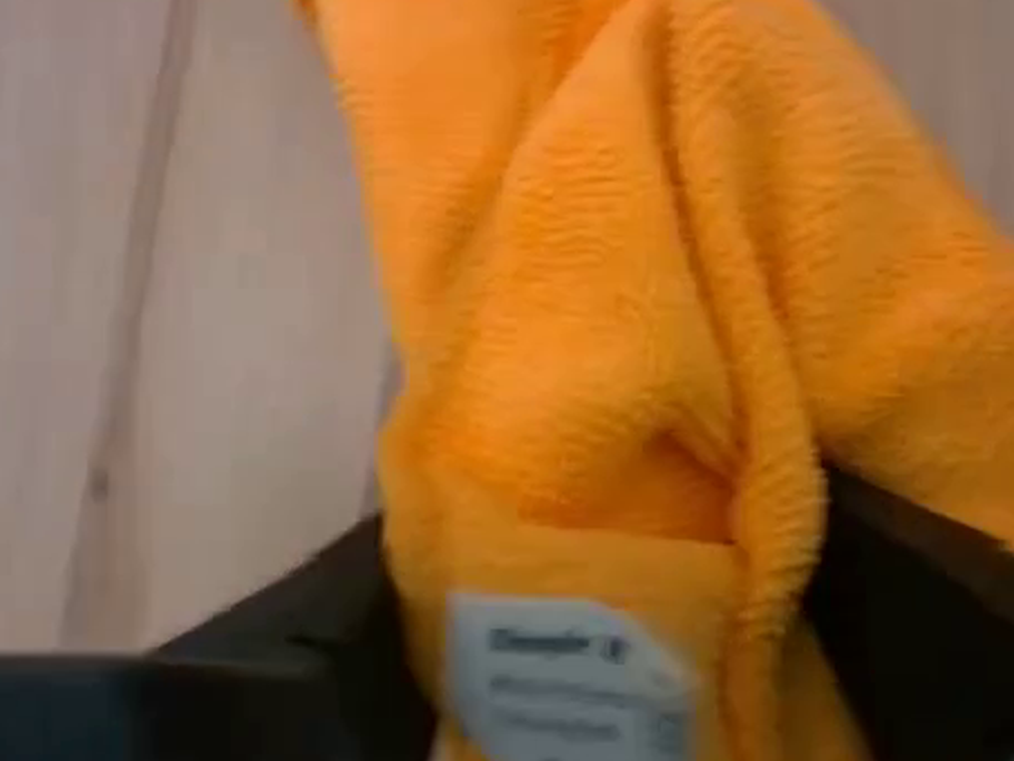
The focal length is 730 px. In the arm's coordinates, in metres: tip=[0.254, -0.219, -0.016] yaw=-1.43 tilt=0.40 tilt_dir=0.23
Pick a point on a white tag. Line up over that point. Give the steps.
White tag: pixel (569, 694)
Where the gripper would land: (626, 503)
Offset right in the picture: about -0.008 m
Offset up in the picture: about -0.015 m
Picture right, in the arm's axes = (cos(yaw), sin(yaw)) = (cos(-1.43), sin(-1.43)) = (0.140, -0.990)
Picture up, in the arm's axes = (-sin(yaw), cos(yaw)) = (0.990, 0.140)
Move = offset right * picture right + offset up * picture up = -0.008 * (0.140, -0.990) + (-0.015) * (0.990, 0.140) = (-0.016, 0.006) m
Target = tip + move = (0.254, -0.219) + (-0.016, 0.006) = (0.238, -0.213) m
Length of the move = sqrt((-0.016)^2 + 0.006^2) = 0.017 m
Lined up already (within 0.02 m)? 0.017 < 0.02, so yes
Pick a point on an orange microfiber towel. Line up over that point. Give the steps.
Orange microfiber towel: pixel (719, 303)
Where the gripper would land: (626, 503)
Offset right in the picture: about 0.010 m
Offset up in the picture: about 0.027 m
Picture right, in the arm's axes = (cos(yaw), sin(yaw)) = (cos(-1.43), sin(-1.43)) = (0.140, -0.990)
Picture up, in the arm's axes = (-sin(yaw), cos(yaw)) = (0.990, 0.140)
Move = offset right * picture right + offset up * picture up = 0.010 * (0.140, -0.990) + 0.027 * (0.990, 0.140) = (0.028, -0.006) m
Target = tip + move = (0.254, -0.219) + (0.028, -0.006) = (0.282, -0.225) m
Length of the move = sqrt(0.028^2 + (-0.006)^2) = 0.029 m
Lined up already (within 0.02 m)? 0.029 >= 0.02, so no
